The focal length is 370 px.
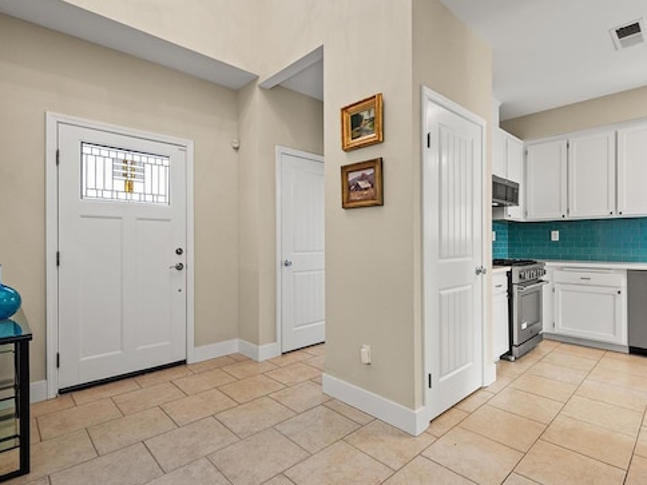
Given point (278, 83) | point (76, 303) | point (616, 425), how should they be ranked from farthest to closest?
point (278, 83) → point (76, 303) → point (616, 425)

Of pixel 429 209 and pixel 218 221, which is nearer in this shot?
pixel 429 209

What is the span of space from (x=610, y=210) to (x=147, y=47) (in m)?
4.83

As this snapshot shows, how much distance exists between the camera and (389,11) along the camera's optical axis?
233 centimetres

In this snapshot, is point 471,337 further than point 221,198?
No

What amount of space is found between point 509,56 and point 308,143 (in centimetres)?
211

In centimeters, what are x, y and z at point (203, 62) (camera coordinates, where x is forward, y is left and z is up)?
(337, 106, 162)

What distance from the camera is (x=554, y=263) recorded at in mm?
3995

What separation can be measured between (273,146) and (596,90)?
11.6ft

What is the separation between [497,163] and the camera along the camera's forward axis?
3.93 meters

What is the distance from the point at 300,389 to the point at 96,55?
3.15 meters

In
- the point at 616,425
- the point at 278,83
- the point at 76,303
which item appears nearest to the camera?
the point at 616,425

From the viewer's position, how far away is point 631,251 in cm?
399

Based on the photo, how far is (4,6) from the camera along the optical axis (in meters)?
2.65

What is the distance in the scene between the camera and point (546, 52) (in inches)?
122

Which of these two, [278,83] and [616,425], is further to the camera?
[278,83]

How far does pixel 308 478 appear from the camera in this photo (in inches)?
72.0

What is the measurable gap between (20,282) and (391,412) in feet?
9.06

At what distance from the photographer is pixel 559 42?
2929mm

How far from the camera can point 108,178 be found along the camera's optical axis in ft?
10.4

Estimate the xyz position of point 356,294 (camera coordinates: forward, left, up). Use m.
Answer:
(2.59, -0.24, -0.36)

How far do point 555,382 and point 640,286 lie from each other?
5.12 ft

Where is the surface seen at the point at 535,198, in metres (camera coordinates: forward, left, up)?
(4.43, -2.64, 0.55)
